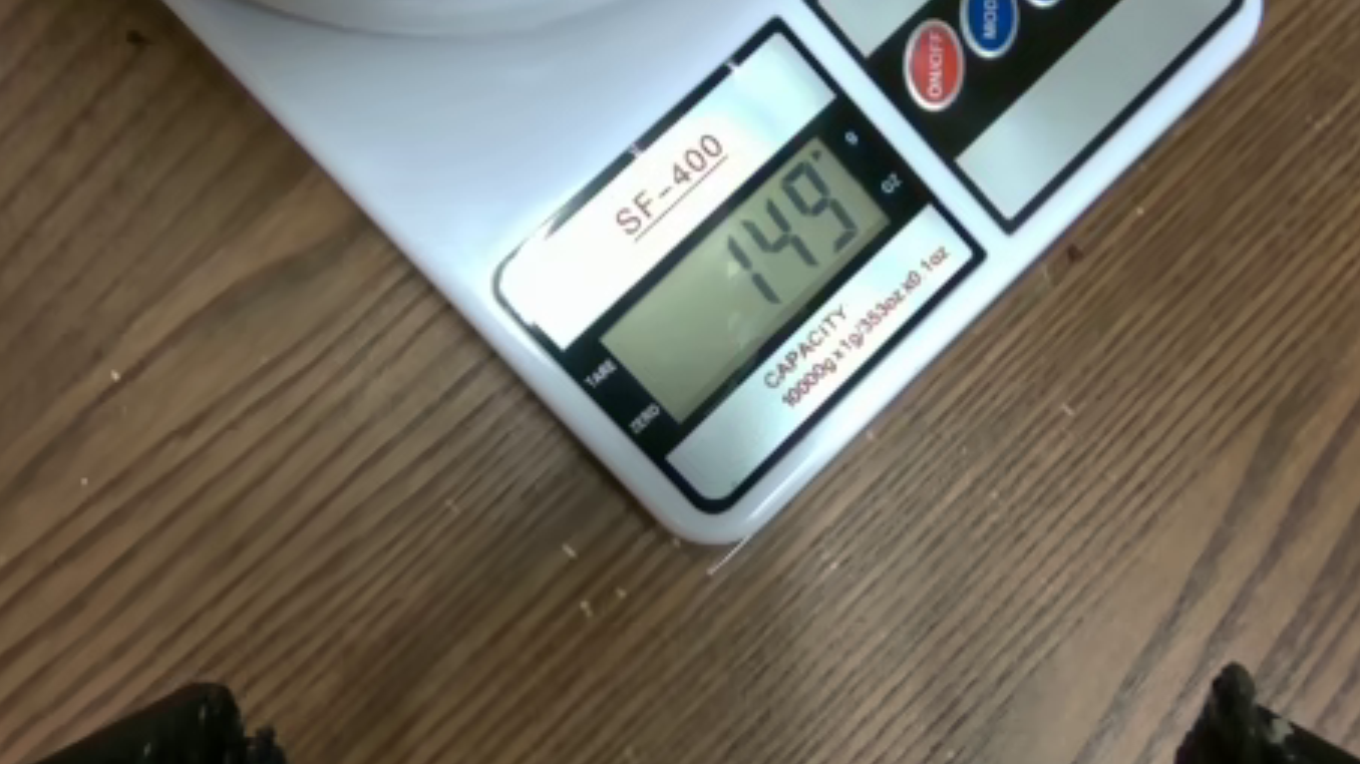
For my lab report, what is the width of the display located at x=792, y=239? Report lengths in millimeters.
20 mm
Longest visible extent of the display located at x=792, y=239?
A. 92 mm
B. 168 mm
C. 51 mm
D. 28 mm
C
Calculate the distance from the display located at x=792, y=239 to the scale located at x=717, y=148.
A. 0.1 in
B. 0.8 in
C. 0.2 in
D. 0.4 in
B
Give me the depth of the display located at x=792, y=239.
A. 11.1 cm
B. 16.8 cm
B
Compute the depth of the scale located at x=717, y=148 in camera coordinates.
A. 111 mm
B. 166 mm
B
